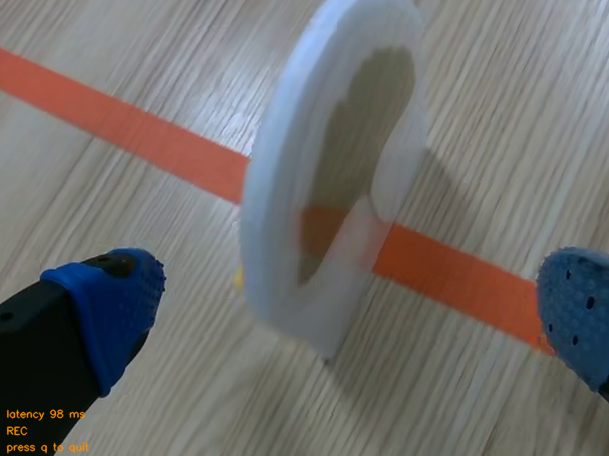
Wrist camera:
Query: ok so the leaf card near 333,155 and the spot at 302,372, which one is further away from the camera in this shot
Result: spot at 302,372
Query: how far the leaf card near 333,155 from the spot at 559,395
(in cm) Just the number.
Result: 11.0
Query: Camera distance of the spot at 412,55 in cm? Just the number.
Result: 12.3
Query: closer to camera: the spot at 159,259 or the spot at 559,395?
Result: spot at 559,395
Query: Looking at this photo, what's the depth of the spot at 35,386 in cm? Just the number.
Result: 7.5
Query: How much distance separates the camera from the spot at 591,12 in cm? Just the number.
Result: 18.3
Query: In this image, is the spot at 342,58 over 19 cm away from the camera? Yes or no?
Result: No.
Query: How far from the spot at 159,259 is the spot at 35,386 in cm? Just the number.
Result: 11.6
